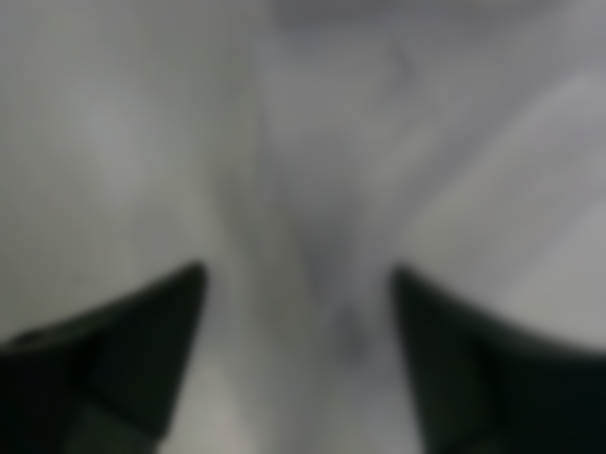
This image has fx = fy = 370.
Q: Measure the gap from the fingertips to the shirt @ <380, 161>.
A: approx 7.3 centimeters
